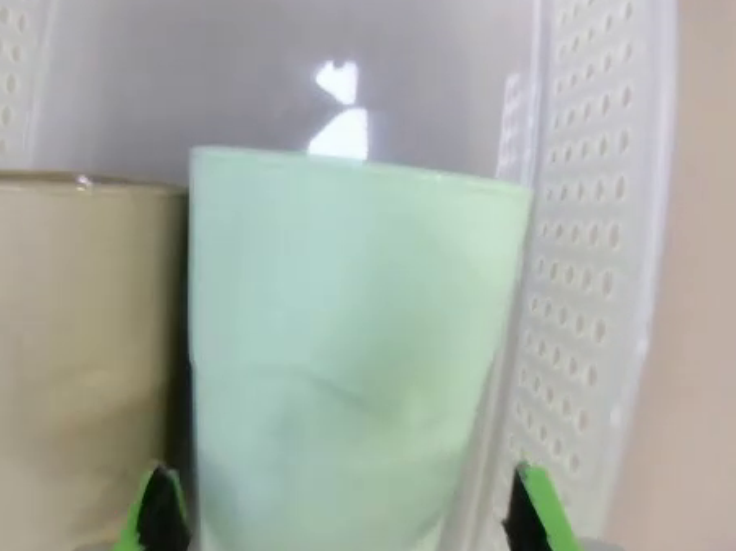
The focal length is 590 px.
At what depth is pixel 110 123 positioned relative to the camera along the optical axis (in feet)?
0.690

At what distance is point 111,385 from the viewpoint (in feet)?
0.438

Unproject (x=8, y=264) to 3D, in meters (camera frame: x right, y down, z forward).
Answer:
(-0.077, -0.003, 0.112)

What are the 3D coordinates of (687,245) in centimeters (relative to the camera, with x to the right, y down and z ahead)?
(12.9, -1.3, 21.7)

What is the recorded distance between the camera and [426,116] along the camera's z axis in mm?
215

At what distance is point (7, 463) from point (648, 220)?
16.5cm

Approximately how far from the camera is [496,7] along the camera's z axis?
21.3 centimetres

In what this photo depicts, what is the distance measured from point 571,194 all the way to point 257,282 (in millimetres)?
110

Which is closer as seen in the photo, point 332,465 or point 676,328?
point 332,465

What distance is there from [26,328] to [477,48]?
18.2 cm

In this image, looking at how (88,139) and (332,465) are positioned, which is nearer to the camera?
(332,465)

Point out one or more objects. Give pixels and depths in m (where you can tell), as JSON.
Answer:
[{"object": "mint green cup", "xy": [353, 382]}, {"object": "tan cup", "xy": [43, 364], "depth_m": 0.121}]

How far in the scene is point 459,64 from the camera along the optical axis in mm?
215

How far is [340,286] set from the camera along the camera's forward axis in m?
0.112

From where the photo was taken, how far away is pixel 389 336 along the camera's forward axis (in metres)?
0.115

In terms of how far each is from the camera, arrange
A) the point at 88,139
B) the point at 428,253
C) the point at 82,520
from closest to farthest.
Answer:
the point at 428,253 < the point at 82,520 < the point at 88,139

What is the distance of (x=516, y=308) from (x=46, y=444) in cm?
16.3

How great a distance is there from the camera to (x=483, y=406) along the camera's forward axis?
8.56 inches
